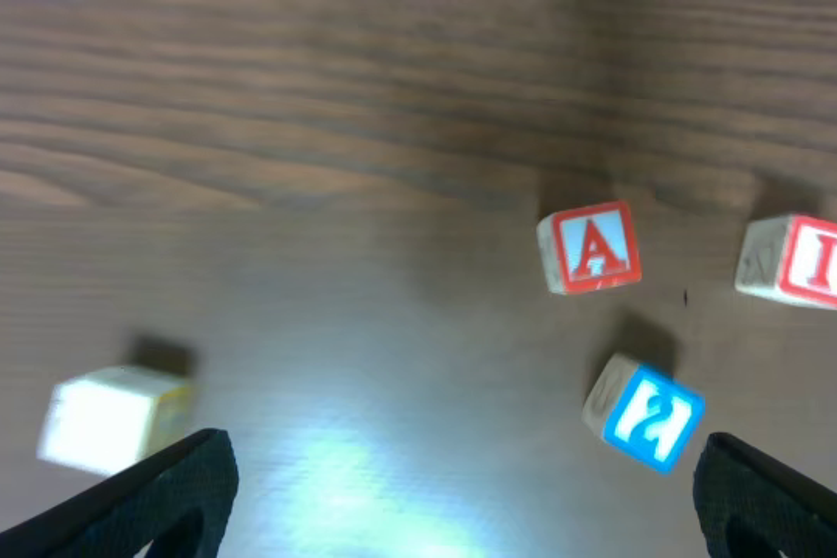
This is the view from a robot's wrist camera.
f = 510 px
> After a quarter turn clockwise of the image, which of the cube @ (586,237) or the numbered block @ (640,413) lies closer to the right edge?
The cube
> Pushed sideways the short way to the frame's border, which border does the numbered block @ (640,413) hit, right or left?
Right
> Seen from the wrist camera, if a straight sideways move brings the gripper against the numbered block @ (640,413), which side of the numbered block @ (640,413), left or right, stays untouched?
Right
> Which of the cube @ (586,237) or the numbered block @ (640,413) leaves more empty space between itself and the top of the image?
The numbered block
